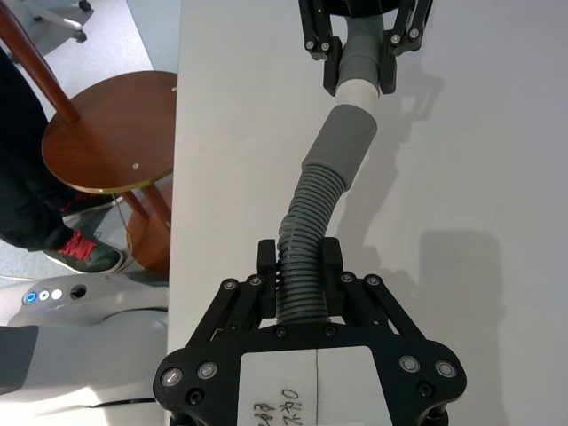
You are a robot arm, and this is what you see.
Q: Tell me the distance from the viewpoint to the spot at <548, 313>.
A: 8.7 inches.
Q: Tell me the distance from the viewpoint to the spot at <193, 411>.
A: 3.8 inches.
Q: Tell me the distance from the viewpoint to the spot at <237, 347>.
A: 4.5 inches.
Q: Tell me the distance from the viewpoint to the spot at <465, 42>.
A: 14.6 inches.
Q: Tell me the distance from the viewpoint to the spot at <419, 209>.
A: 11.0 inches.
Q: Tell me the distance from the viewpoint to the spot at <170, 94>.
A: 32.4 inches.
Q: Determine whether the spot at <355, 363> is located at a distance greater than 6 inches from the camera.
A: No.
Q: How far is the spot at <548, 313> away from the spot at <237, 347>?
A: 8.4 inches.
